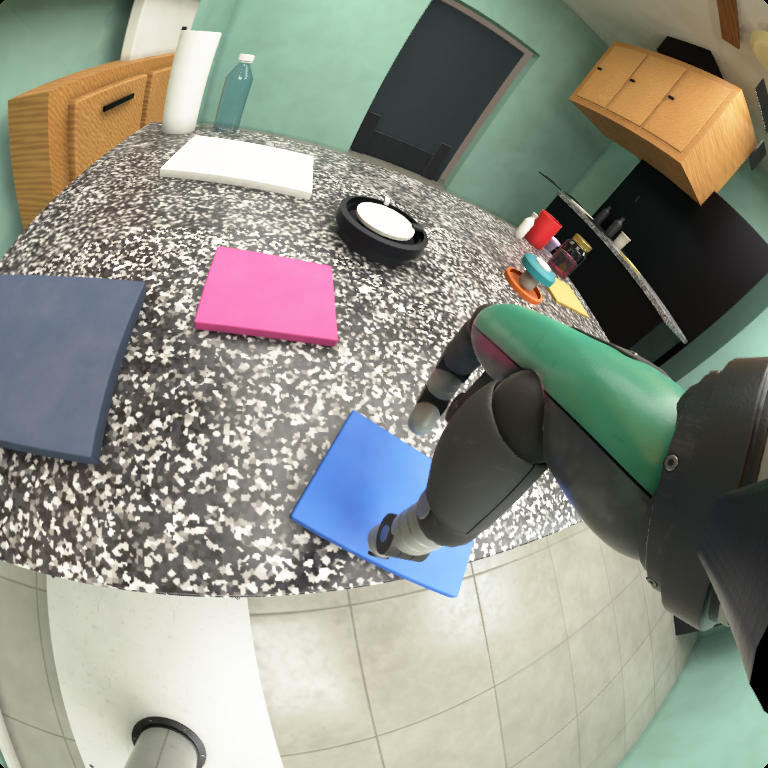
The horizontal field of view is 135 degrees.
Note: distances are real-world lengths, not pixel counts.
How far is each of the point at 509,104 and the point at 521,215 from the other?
5.485ft

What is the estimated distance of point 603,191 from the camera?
9.934 ft

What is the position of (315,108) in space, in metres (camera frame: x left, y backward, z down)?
(0.687, -2.393, -2.763)

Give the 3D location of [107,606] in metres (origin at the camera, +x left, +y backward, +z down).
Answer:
(0.541, -0.362, 0.435)

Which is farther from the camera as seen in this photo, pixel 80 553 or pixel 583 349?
pixel 80 553

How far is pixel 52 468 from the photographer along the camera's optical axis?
133 millimetres

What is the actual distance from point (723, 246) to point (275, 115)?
13.392ft

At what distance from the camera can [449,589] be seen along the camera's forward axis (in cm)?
20.6

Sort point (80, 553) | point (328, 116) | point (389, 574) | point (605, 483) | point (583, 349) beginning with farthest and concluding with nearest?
1. point (328, 116)
2. point (389, 574)
3. point (80, 553)
4. point (583, 349)
5. point (605, 483)

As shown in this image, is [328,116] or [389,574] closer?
[389,574]

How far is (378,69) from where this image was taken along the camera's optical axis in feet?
6.921

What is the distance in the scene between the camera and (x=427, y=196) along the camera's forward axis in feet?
2.171

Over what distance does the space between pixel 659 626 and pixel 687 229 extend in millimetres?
2998

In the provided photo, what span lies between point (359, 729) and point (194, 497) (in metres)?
1.072

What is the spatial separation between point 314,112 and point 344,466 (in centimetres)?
362.3

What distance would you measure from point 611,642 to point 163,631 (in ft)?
6.822

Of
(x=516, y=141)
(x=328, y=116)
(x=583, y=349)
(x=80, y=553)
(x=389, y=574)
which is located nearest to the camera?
(x=583, y=349)

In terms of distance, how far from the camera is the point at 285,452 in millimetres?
226

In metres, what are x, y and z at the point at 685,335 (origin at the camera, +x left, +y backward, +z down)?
(-2.193, -1.630, -0.353)

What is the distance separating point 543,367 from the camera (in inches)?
3.47

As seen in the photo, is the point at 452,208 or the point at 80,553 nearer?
the point at 80,553

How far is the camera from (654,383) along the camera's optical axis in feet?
0.202

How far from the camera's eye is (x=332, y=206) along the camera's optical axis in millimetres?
448
